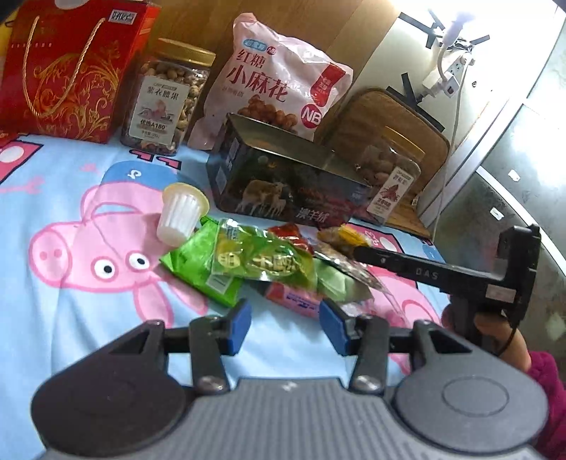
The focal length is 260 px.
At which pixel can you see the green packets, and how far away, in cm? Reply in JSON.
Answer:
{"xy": [247, 264], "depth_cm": 20.6}

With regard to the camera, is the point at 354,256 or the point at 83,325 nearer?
the point at 83,325

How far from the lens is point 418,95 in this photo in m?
0.47

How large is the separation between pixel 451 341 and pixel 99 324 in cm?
19.1

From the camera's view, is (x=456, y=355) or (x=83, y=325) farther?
(x=83, y=325)

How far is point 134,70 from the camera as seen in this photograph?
0.25m

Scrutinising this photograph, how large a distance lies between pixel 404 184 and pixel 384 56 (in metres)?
0.27

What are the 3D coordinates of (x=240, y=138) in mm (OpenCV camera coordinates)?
(-50, -107, 252)

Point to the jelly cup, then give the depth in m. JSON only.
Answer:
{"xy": [182, 212], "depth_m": 0.207}

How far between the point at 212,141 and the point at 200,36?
0.603 ft

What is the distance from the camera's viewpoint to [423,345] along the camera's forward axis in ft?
0.24

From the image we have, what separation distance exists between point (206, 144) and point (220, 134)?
71mm

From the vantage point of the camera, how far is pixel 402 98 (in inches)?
18.62

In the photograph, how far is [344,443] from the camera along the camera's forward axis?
41mm

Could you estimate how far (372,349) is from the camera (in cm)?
7.5

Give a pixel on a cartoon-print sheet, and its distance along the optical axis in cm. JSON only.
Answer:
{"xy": [70, 318], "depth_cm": 12.3}

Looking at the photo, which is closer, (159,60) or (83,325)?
(83,325)

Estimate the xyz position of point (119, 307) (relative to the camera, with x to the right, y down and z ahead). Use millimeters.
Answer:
(-117, 45, 151)

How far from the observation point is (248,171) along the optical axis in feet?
0.86

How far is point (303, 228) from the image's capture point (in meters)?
0.35
